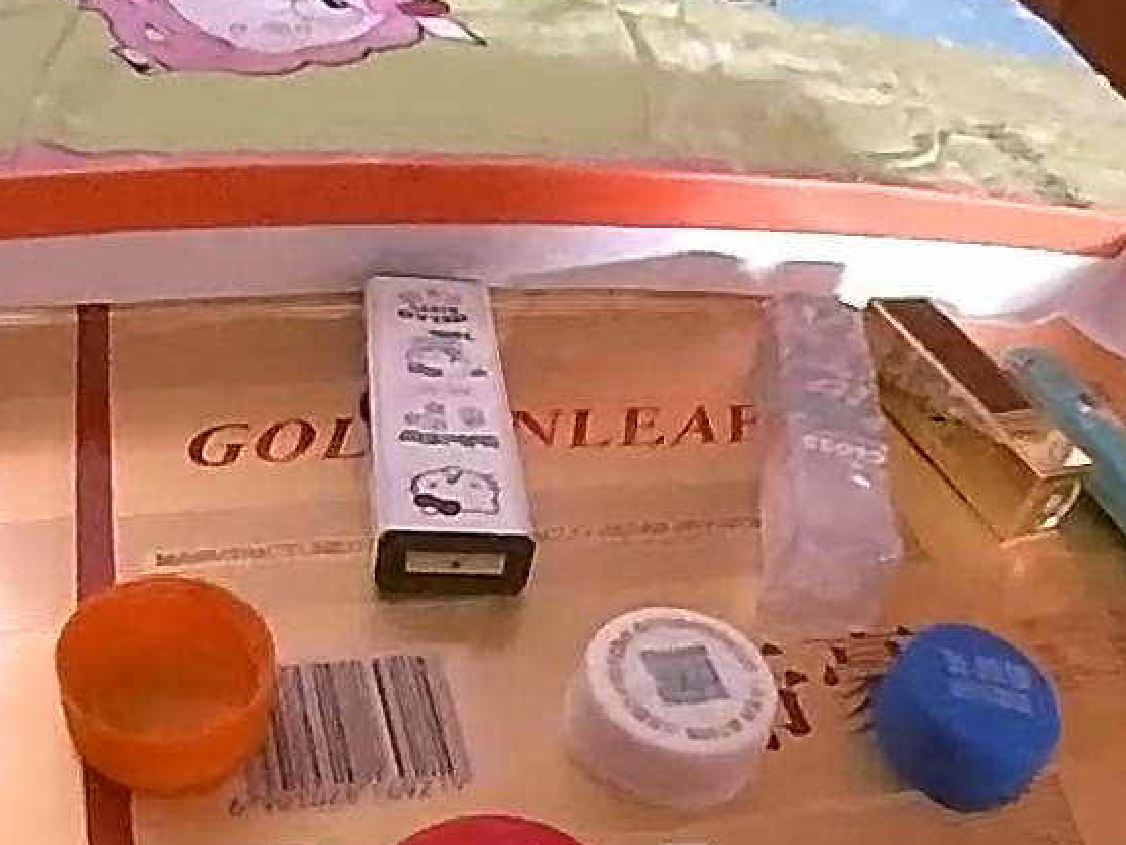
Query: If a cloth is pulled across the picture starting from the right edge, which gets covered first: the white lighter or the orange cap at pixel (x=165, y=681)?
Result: The white lighter.
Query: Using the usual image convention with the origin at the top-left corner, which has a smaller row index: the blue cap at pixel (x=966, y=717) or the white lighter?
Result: The white lighter.
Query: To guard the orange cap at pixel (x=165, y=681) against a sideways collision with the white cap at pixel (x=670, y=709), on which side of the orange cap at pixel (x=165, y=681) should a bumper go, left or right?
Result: Right.
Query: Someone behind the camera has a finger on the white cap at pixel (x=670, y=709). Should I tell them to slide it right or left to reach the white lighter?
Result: Left.
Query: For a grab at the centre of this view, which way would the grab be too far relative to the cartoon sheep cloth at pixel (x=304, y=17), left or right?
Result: Right.
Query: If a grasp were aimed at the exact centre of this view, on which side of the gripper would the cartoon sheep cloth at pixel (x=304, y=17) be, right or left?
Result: Left.
